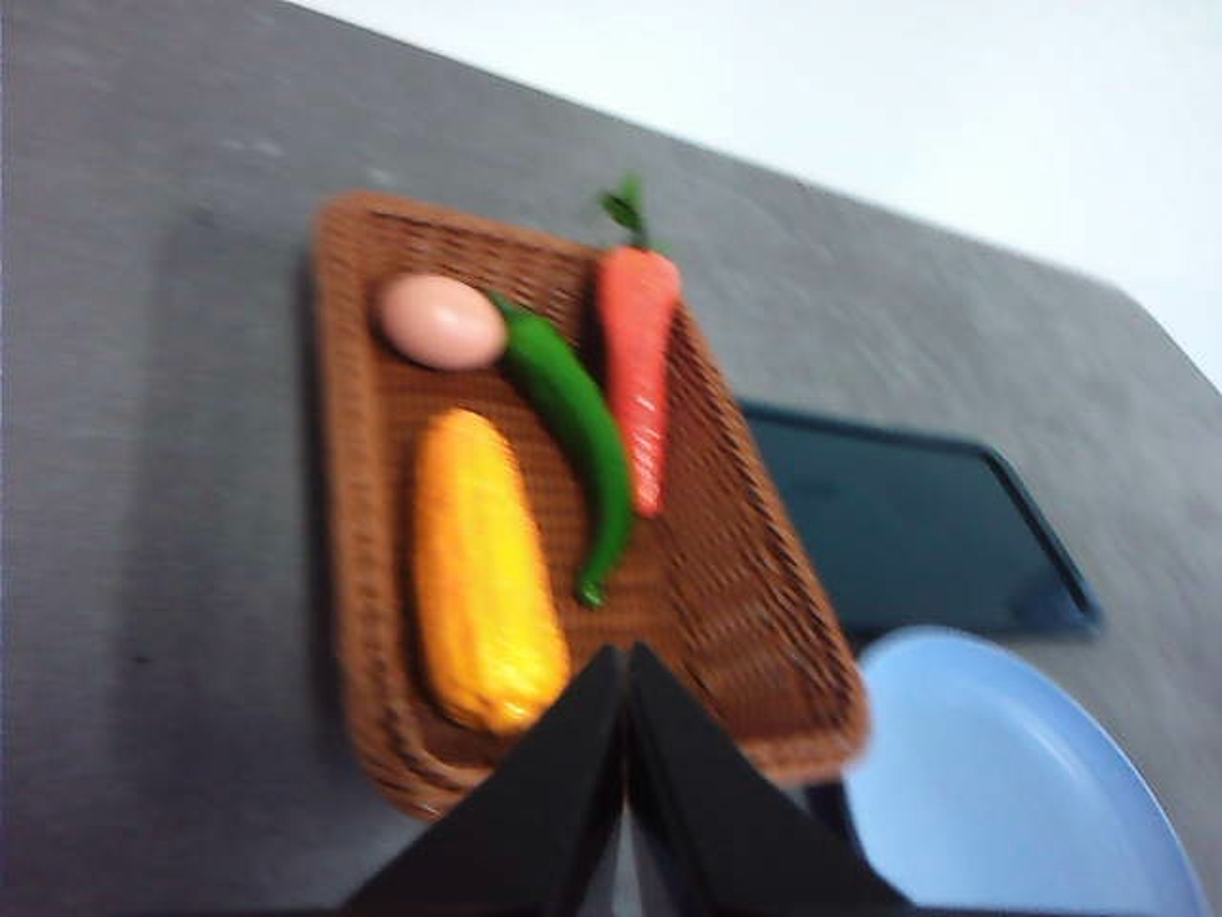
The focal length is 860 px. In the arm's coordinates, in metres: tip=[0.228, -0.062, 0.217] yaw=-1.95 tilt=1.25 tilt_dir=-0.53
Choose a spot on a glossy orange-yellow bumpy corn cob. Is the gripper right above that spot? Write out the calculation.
Glossy orange-yellow bumpy corn cob: pixel (485, 574)
Where the gripper would land: below the image
Offset right in the image ≈ 0.004 m
Offset up in the image ≈ 0.132 m
Image right, in the arm's axes = (cos(yaw), sin(yaw)) = (cos(-1.95), sin(-1.95)) = (-0.370, -0.929)
Image up, in the arm's axes = (-sin(yaw), cos(yaw)) = (0.929, -0.370)
Move = offset right * image right + offset up * image up = 0.004 * (-0.370, -0.929) + 0.132 * (0.929, -0.370) = (0.121, -0.053) m
Goal = tip + move = (0.228, -0.062) + (0.121, -0.053) = (0.349, -0.115) m
Length of the move = sqrt(0.121^2 + (-0.053)^2) = 0.132 m
Lined up (within 0.02 m)? 0.132 >= 0.02, so no
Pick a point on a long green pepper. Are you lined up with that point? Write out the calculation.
Long green pepper: pixel (573, 432)
Where the gripper would land: below the image
Offset right in the image ≈ 0.039 m
Offset up in the image ≈ 0.250 m
Image right, in the arm's axes = (cos(yaw), sin(yaw)) = (cos(-1.95), sin(-1.95)) = (-0.370, -0.929)
Image up, in the arm's axes = (-sin(yaw), cos(yaw)) = (0.929, -0.370)
Move = offset right * image right + offset up * image up = 0.039 * (-0.370, -0.929) + 0.250 * (0.929, -0.370) = (0.218, -0.129) m
Goal = tip + move = (0.228, -0.062) + (0.218, -0.129) = (0.446, -0.191) m
Length of the move = sqrt(0.218^2 + (-0.129)^2) = 0.253 m
Lined up (within 0.02 m)? 0.253 >= 0.02, so no
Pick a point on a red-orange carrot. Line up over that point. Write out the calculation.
Red-orange carrot: pixel (638, 363)
Where the gripper would land: below the image
Offset right in the image ≈ 0.062 m
Offset up in the image ≈ 0.286 m
Image right, in the arm's axes = (cos(yaw), sin(yaw)) = (cos(-1.95), sin(-1.95)) = (-0.370, -0.929)
Image up, in the arm's axes = (-sin(yaw), cos(yaw)) = (0.929, -0.370)
Move = offset right * image right + offset up * image up = 0.062 * (-0.370, -0.929) + 0.286 * (0.929, -0.370) = (0.243, -0.163) m
Goal = tip + move = (0.228, -0.062) + (0.243, -0.163) = (0.471, -0.225) m
Length of the move = sqrt(0.243^2 + (-0.163)^2) = 0.293 m
Lined up before moving (within 0.02 m)? 0.293 >= 0.02, so no
